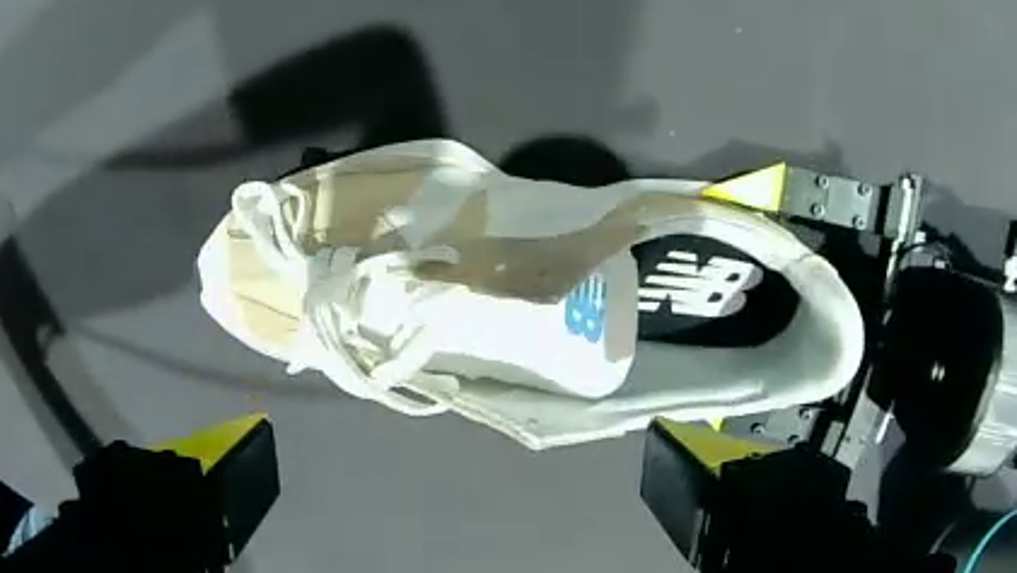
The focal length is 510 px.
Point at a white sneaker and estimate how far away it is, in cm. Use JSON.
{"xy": [438, 281], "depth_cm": 16.4}
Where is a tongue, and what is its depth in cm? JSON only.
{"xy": [566, 346], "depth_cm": 16.2}
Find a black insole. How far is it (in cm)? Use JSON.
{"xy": [706, 293], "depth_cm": 20.9}
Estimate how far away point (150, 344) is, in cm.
29.8
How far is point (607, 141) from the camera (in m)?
0.24
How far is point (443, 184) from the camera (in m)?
0.20
